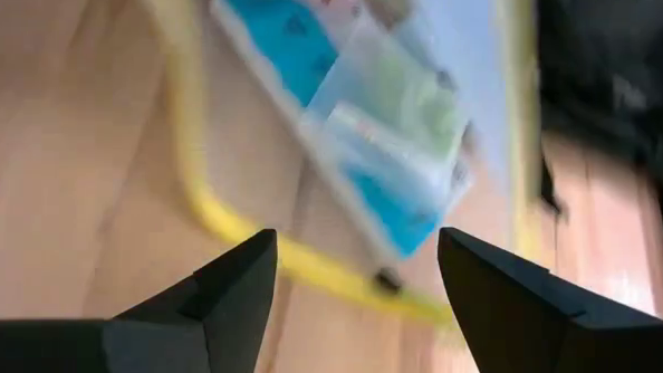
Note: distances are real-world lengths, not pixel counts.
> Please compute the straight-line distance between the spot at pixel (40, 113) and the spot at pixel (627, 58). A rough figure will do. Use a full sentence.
The Euclidean distance from the spot at pixel (40, 113) to the spot at pixel (627, 58) measures 54 centimeters.
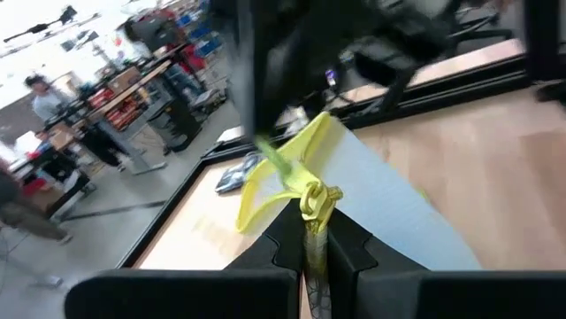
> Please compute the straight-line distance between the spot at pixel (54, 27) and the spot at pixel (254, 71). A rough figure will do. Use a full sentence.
The Euclidean distance from the spot at pixel (54, 27) to the spot at pixel (254, 71) measures 492 centimeters.
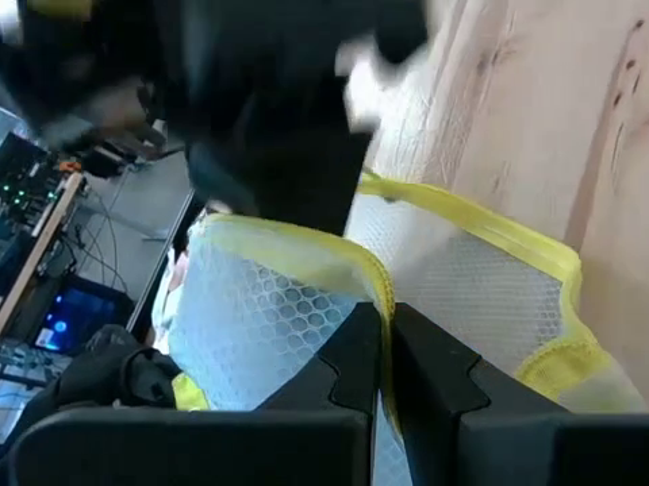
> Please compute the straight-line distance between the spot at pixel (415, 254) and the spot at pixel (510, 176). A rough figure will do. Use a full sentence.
The Euclidean distance from the spot at pixel (415, 254) to the spot at pixel (510, 176) measures 7 centimeters.
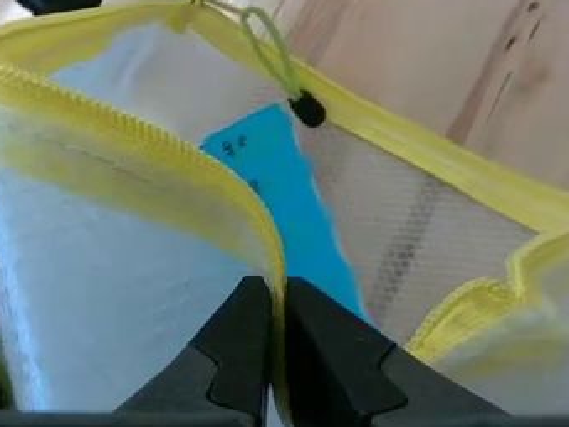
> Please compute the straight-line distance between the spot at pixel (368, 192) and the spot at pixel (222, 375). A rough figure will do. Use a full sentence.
The Euclidean distance from the spot at pixel (368, 192) to the spot at pixel (222, 375) measures 19 centimeters.
